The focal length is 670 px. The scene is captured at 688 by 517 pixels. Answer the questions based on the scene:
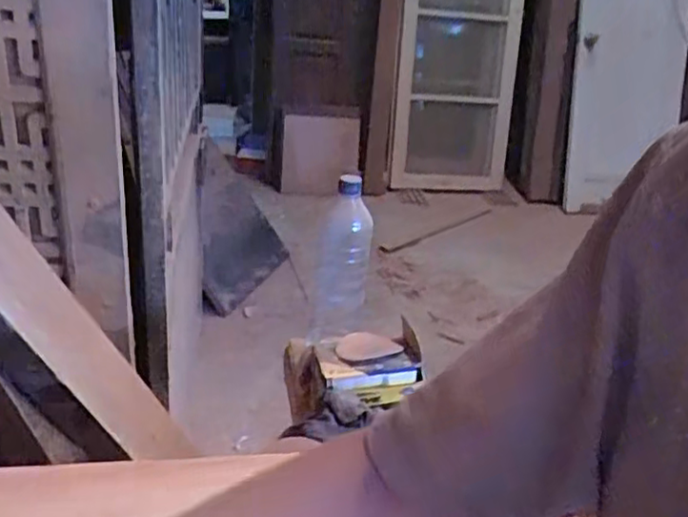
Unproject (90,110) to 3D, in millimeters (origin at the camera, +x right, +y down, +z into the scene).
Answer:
(-362, -211, 951)

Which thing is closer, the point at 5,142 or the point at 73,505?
the point at 73,505

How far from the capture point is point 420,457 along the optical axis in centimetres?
36.9

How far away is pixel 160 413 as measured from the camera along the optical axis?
0.961 metres

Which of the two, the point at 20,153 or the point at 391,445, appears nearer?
the point at 391,445

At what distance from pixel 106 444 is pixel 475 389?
0.659 m

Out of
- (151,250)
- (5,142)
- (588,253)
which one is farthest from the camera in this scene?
(151,250)

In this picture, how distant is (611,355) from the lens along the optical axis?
12.02 inches

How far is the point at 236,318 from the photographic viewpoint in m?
2.797

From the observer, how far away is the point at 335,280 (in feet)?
3.148

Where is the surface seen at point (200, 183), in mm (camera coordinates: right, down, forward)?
(-532, -278, 2477)

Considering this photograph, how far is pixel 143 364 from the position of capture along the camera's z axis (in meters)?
1.280

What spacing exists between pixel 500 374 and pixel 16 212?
2.708 ft

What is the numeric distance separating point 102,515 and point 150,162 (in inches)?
26.41

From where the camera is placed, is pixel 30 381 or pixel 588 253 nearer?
pixel 588 253

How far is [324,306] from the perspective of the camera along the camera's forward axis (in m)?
0.999

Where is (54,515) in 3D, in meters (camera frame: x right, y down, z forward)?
(-0.235, 0.208, 0.541)

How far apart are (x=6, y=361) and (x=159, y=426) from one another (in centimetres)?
23.5

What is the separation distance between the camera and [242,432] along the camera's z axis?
6.948 ft

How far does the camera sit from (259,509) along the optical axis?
0.380 m

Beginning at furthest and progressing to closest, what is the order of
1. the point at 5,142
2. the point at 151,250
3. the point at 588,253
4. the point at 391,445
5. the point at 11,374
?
1. the point at 151,250
2. the point at 5,142
3. the point at 11,374
4. the point at 391,445
5. the point at 588,253

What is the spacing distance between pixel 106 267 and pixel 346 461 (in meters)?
0.772

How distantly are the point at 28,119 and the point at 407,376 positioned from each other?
632mm
